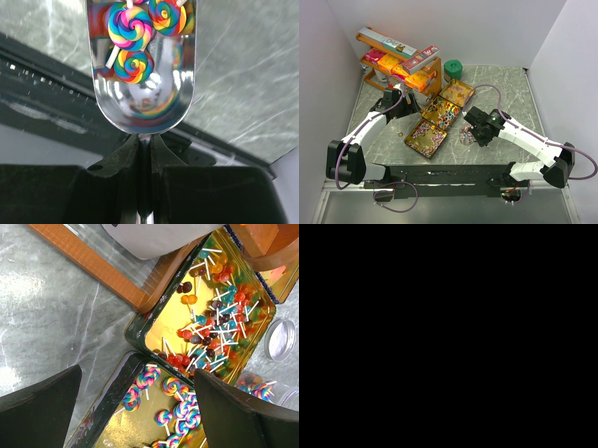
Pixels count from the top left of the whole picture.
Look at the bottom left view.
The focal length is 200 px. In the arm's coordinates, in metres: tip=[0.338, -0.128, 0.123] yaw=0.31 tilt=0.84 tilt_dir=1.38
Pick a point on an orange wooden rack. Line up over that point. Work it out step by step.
Orange wooden rack: at (94, 265)
Where the gripper would land: (98, 349)
Gap right in the picture ~ -0.009 m
Gap up in the picture ~ 0.091 m
Picture right, in the arm's axes = (cos(yaw), sin(yaw)) = (cos(0.31), sin(0.31)) = (0.952, 0.305)
Picture up, in the arm's axes = (-sin(yaw), cos(yaw)) = (-0.305, 0.952)
Move = gap right * picture right + gap up * picture up = -0.009 * (0.952, 0.305) + 0.091 * (-0.305, 0.952) = (-0.036, 0.084) m
Goal = tip + move = (0.338, -0.128) + (-0.036, 0.084) = (0.302, -0.044) m
Distance to move = sqrt((-0.036)**2 + 0.084**2) = 0.091 m
Lined up already (within 0.02 m)? 0.091 >= 0.02, so no
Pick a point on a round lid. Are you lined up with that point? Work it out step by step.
Round lid: at (280, 339)
Where the gripper would land: (98, 349)
Gap right in the picture ~ 0.375 m
Gap up in the picture ~ -0.007 m (measured in the arm's xy plane; from this camera angle, the point appears above the landing spot)
Picture right, in the arm's axes = (cos(yaw), sin(yaw)) = (cos(0.31), sin(0.31)) = (0.952, 0.305)
Picture up, in the arm's axes = (-sin(yaw), cos(yaw)) = (-0.305, 0.952)
Move = gap right * picture right + gap up * picture up = 0.375 * (0.952, 0.305) + (-0.007) * (-0.305, 0.952) = (0.359, 0.108) m
Goal = tip + move = (0.338, -0.128) + (0.359, 0.108) = (0.697, -0.020) m
Distance to move = sqrt(0.359**2 + 0.108**2) = 0.375 m
Lined up (within 0.02 m)? 0.375 >= 0.02, so no
